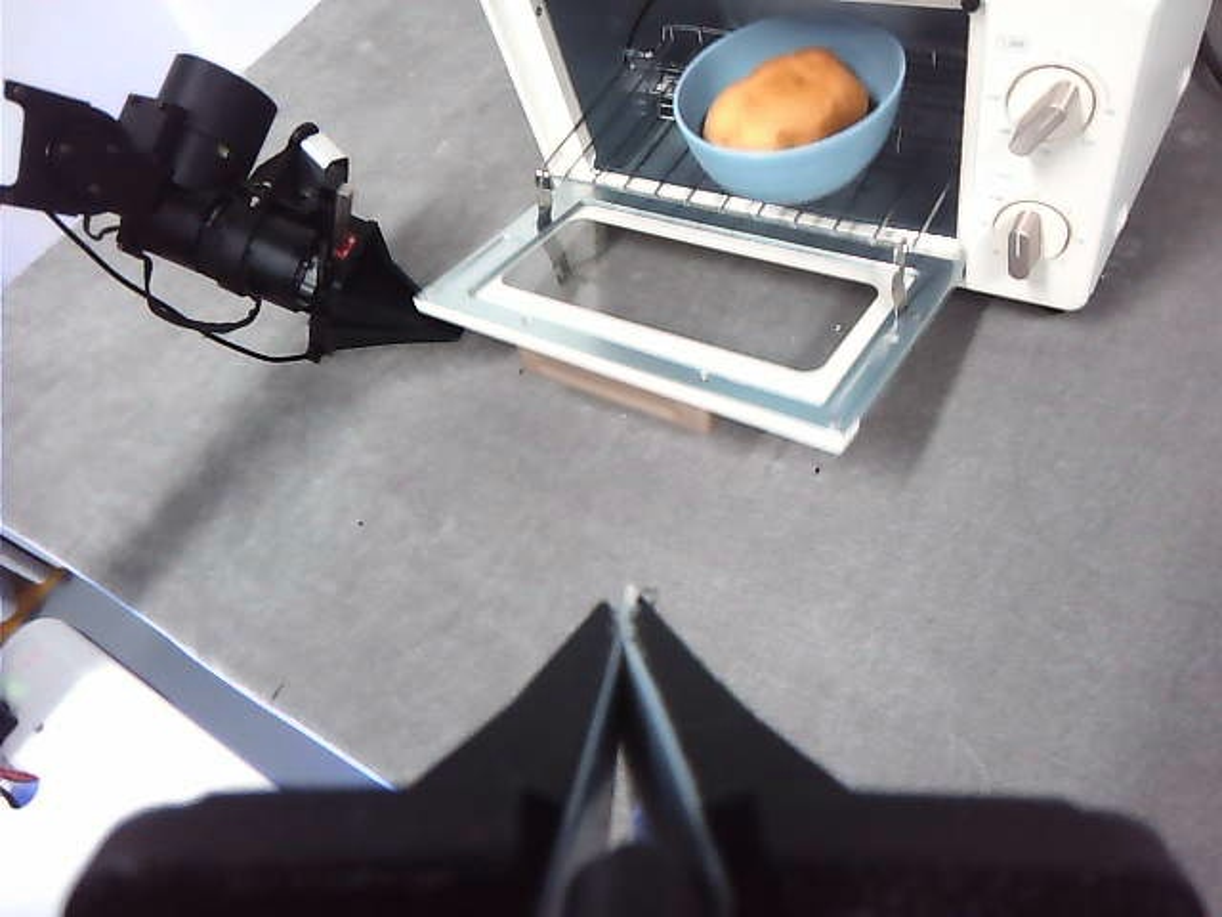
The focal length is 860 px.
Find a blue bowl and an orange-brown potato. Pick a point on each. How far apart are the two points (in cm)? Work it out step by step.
Blue bowl: at (799, 172), depth ≈ 44.5 cm
Orange-brown potato: at (799, 96), depth ≈ 44.7 cm
Offset in the image plane ≈ 4.0 cm
Depth offset = 44.7 − 44.5 = 0.2 cm
Straight-line distance = √(offset in the image plane² + depth offset²) = √(4.0² + 0.2²) = 4.0 cm
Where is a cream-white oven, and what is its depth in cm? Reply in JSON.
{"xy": [1037, 106], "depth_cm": 38.0}
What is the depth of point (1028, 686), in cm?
39.5
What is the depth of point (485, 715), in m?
0.453
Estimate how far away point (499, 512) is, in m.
0.523
